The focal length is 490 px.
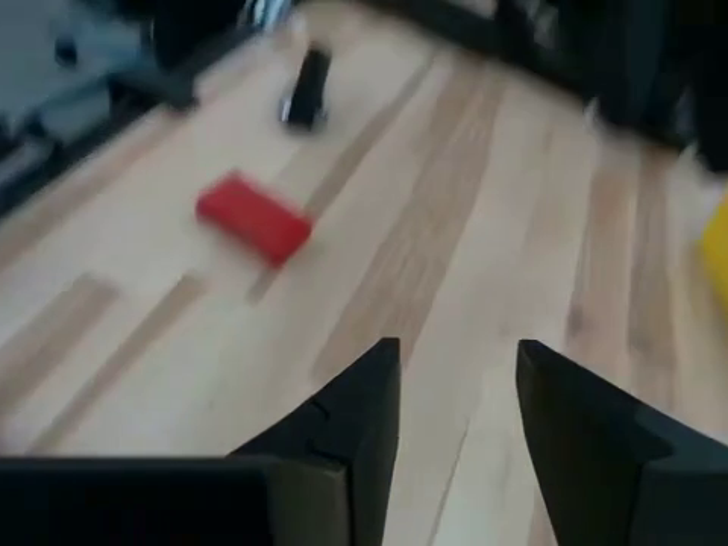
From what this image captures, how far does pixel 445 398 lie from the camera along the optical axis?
26.8 cm

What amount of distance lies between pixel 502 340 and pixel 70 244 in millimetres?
253

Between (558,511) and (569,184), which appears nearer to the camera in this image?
(558,511)

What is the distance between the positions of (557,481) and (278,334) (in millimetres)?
210

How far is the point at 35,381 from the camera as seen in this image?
238mm

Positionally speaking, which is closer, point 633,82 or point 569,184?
point 633,82

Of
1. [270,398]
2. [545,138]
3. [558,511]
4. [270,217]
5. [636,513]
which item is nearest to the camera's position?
[636,513]

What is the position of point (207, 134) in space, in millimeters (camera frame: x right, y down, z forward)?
(-110, -98, 360)

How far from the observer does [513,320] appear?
1.015ft

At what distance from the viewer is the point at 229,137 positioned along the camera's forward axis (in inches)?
14.28

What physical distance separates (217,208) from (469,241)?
167 mm

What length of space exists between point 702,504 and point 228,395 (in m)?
0.231

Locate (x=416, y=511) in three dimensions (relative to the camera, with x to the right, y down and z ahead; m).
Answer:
(0.025, 0.113, 0.230)

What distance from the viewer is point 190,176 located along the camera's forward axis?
0.333m

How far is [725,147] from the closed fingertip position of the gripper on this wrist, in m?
0.092

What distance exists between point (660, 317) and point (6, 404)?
38.5 cm

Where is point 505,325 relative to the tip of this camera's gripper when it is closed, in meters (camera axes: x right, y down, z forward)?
(0.069, 0.014, 0.199)

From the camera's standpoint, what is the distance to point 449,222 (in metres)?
0.353

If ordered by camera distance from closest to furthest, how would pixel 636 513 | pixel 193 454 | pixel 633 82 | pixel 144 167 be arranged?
pixel 636 513 → pixel 633 82 → pixel 193 454 → pixel 144 167

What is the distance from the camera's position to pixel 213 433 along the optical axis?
23.7 cm

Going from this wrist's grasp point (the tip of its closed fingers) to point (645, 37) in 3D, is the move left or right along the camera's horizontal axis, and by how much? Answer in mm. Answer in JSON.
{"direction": "right", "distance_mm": 49}

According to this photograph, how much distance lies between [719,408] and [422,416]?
0.665 feet

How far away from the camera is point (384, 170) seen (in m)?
0.374

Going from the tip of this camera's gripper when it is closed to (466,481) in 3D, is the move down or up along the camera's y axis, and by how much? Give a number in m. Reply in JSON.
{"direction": "down", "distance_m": 0.085}

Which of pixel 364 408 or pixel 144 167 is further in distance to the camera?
pixel 144 167

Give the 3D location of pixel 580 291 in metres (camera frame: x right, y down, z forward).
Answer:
(0.153, 0.013, 0.336)

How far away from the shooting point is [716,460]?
5.4 centimetres
